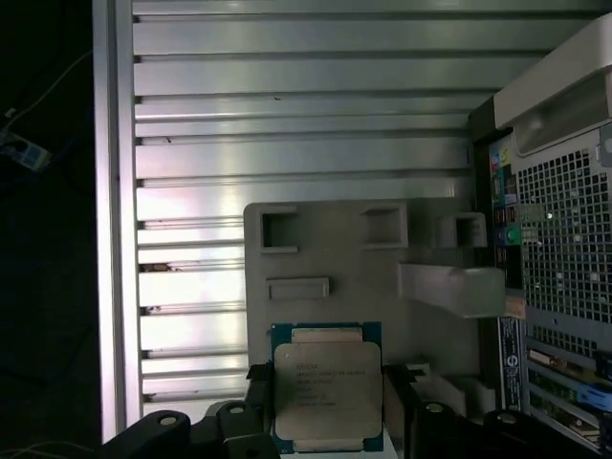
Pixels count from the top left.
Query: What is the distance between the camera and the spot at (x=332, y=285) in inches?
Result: around 13.8 in
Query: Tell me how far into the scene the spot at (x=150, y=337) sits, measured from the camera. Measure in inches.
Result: around 13.6 in
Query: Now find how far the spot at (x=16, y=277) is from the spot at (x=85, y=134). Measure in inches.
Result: around 18.6 in
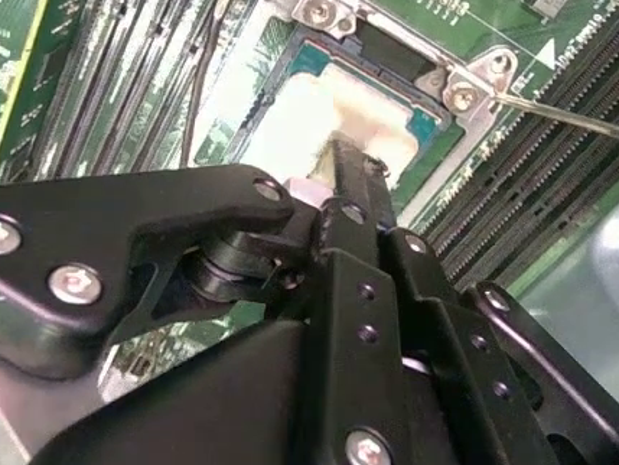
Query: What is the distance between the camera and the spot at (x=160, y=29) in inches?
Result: around 6.1 in
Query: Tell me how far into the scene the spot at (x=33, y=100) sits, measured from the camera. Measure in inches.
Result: around 5.9 in
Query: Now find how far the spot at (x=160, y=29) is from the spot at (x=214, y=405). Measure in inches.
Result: around 4.7 in
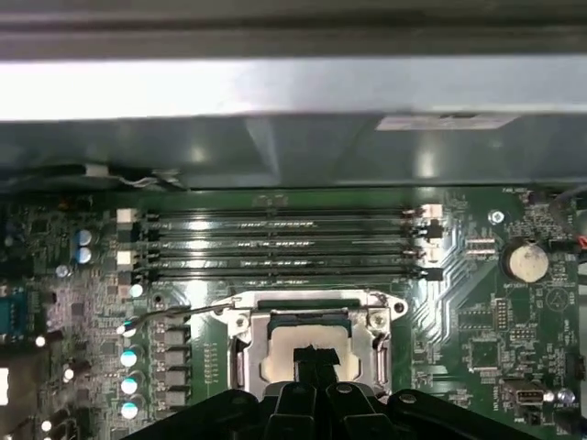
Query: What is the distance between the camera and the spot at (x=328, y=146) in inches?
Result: around 4.3 in
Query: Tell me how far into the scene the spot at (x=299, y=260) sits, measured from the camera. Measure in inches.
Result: around 7.6 in
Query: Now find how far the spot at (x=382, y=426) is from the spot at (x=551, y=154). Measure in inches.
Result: around 4.2 in
